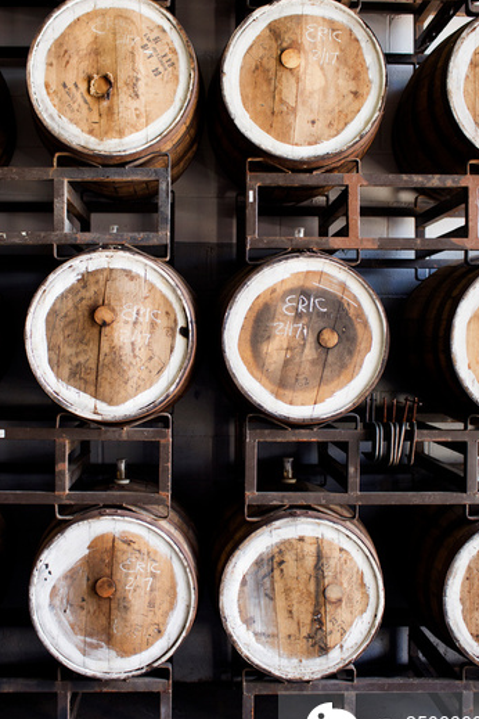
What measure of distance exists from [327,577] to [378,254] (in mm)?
2197

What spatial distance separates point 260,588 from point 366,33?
2.84 m

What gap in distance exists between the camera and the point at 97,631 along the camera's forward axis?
2.72m

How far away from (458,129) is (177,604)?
2.83 meters

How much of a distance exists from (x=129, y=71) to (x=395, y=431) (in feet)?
7.37

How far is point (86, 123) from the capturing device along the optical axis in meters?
2.68

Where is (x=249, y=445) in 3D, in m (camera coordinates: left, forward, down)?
(-0.05, 2.87, 0.45)

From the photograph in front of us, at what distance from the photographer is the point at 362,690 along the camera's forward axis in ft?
9.57

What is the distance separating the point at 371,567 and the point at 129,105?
2.61m

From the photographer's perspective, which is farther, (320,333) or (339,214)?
(339,214)

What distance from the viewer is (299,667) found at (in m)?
2.79

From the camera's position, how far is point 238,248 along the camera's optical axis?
143 inches

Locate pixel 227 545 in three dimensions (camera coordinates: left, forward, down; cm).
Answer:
(6, 291, 99)

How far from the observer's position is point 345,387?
273 centimetres

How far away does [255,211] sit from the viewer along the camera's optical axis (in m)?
2.89

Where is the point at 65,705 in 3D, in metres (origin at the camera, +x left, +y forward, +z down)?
(0.93, 2.87, 1.85)

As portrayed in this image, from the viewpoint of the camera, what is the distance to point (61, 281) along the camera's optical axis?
2.62m

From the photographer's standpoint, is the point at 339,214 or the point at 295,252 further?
the point at 339,214

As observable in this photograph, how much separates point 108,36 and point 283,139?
3.25ft

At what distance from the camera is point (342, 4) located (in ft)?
9.24
